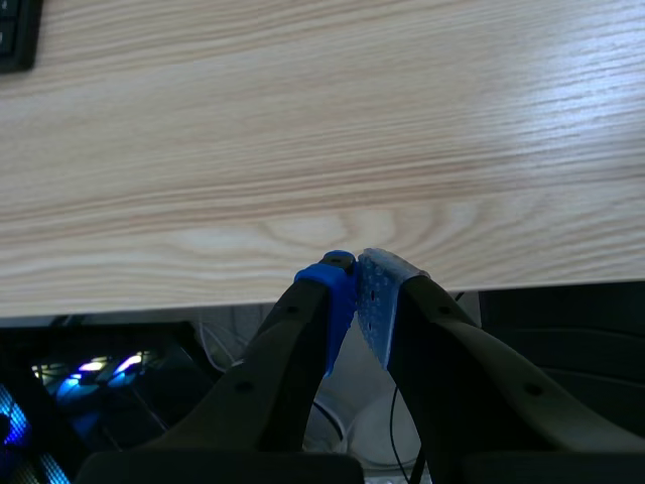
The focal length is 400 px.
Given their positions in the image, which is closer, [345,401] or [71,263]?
[71,263]

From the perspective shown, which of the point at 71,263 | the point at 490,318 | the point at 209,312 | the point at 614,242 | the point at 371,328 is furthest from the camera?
the point at 209,312

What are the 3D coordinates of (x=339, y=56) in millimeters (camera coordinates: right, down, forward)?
(6, -87, 178)

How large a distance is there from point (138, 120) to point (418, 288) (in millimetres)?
173

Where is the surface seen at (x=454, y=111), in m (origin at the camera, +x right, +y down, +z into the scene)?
(0.053, -0.057, 0.162)

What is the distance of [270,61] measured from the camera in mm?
186

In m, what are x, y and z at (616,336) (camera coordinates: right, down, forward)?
(0.221, 0.065, 0.297)

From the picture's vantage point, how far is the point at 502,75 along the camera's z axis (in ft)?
0.525

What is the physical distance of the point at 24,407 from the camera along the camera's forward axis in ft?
1.674

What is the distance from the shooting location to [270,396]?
0.064m

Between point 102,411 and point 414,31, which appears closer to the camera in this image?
point 414,31

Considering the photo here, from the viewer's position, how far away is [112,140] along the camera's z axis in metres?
0.200

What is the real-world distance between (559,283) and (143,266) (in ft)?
0.576

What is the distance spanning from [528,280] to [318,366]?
0.090m

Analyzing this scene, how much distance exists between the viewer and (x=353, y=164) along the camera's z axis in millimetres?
169

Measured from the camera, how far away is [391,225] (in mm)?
161

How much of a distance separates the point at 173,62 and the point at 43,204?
0.328ft

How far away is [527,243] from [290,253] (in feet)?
0.305

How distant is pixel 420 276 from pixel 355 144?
8.8cm

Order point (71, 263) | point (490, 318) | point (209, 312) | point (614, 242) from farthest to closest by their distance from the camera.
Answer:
point (209, 312) → point (490, 318) → point (71, 263) → point (614, 242)

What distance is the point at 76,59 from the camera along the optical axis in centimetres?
21.4

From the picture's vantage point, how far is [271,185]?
0.176 meters
